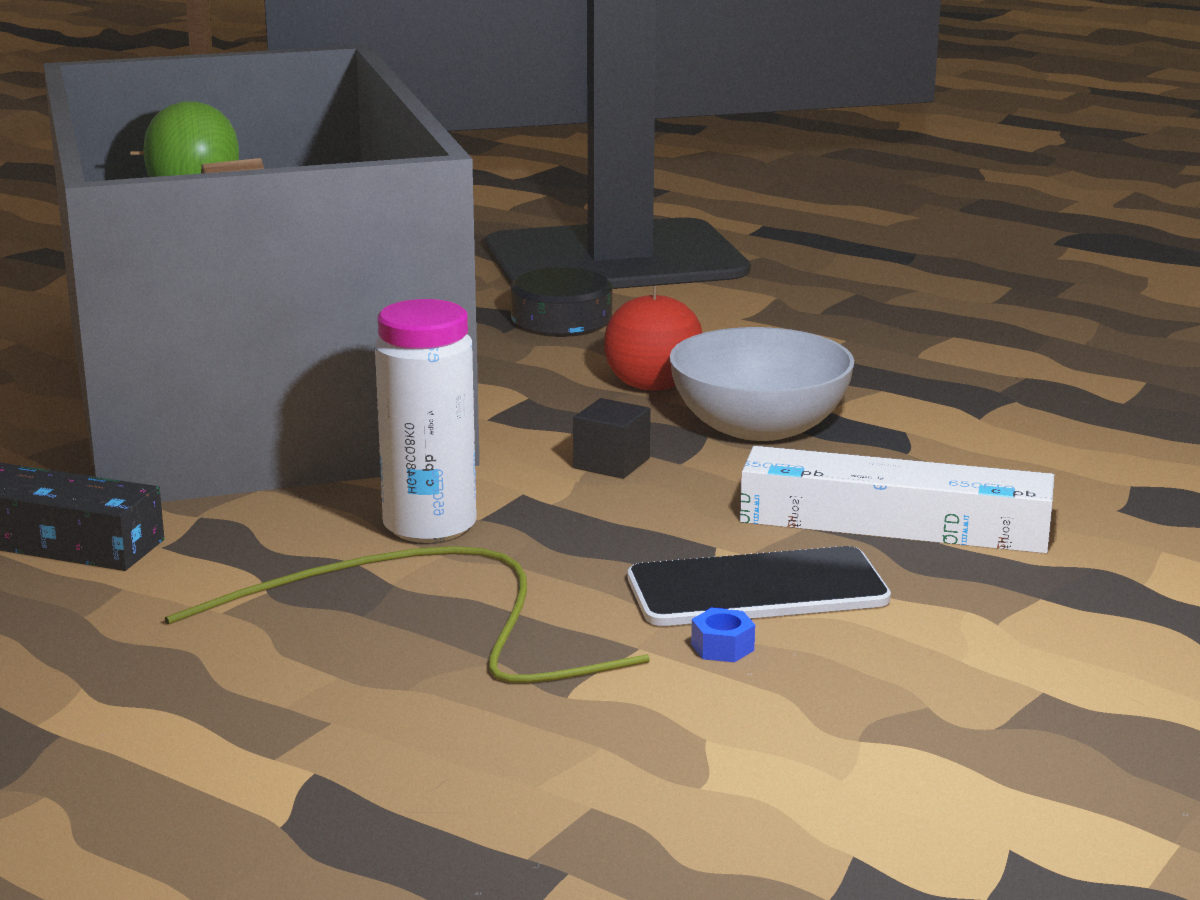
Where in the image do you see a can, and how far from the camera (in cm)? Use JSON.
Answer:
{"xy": [561, 302], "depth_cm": 162.7}

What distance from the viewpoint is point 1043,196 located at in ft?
6.67

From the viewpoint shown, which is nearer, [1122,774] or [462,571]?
[1122,774]

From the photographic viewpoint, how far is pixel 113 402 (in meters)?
1.31

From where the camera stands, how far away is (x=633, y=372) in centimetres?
150.2

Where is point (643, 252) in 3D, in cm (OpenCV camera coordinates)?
(3.9, -17.9, 180.8)

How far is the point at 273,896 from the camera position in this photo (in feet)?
3.06

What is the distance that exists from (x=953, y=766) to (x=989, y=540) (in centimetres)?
26.8

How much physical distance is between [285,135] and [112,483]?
0.47 m

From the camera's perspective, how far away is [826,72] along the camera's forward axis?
1813mm

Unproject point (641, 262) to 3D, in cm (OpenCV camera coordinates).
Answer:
(3.7, -16.9, 179.5)

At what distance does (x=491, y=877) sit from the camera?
3.110 feet

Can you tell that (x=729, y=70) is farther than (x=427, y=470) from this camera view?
Yes

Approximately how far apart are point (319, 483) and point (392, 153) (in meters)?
0.30

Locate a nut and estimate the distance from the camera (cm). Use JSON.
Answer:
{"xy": [723, 634], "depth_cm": 113.5}

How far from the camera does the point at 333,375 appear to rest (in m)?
1.34

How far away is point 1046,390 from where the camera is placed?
1533 millimetres

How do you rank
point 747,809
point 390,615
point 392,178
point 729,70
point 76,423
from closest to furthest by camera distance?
point 747,809, point 390,615, point 392,178, point 76,423, point 729,70

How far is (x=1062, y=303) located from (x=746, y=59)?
0.35 m
